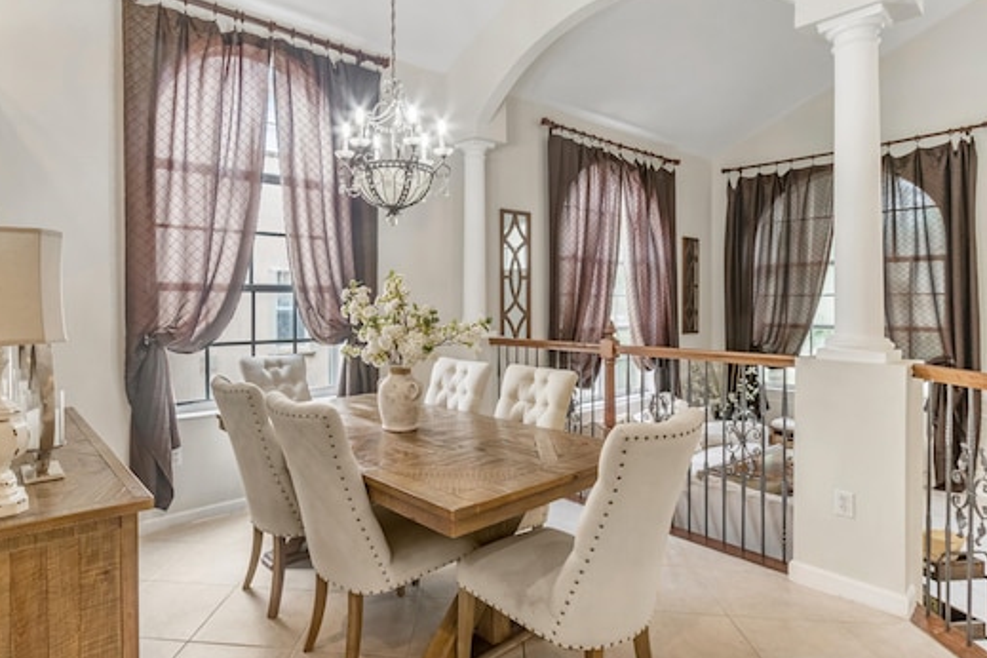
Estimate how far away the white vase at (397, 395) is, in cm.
261.5
